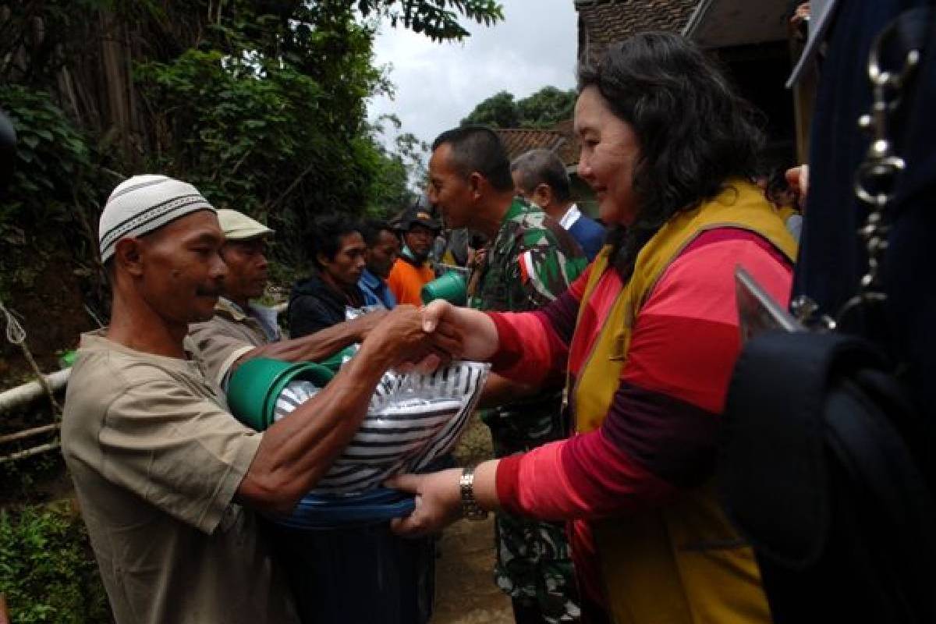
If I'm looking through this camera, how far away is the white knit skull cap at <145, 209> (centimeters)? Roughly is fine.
approximately 169 cm

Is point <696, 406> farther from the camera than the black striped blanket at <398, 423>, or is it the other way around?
the black striped blanket at <398, 423>

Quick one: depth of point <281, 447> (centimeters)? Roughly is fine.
approximately 150 cm

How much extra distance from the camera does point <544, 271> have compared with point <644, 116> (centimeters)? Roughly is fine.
approximately 77 cm

